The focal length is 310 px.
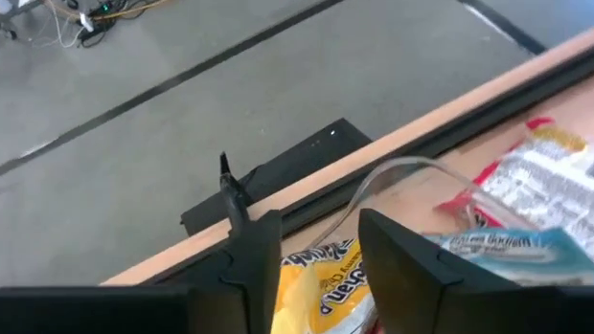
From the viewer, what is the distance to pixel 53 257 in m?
1.376

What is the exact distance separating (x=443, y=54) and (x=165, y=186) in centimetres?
142.7

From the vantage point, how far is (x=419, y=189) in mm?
268

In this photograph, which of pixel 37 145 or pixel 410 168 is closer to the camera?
pixel 410 168

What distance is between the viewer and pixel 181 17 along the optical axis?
206.7 centimetres

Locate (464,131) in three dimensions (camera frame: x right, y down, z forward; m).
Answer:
(0.145, -0.031, 0.269)

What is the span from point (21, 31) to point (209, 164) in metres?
2.343

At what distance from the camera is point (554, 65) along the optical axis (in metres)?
0.279

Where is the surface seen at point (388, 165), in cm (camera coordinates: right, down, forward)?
(7.9, -0.2, 26.9)

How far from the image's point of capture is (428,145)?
0.270 metres

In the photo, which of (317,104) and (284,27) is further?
(284,27)

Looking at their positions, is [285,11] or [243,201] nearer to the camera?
[243,201]

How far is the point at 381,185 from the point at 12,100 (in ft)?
8.837

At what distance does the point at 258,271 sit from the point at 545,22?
1.878 metres

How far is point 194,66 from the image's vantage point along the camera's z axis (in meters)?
1.790

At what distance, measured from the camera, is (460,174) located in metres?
0.264

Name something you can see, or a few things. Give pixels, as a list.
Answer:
- yellow snack packet [337, 291]

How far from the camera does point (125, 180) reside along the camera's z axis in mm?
1499
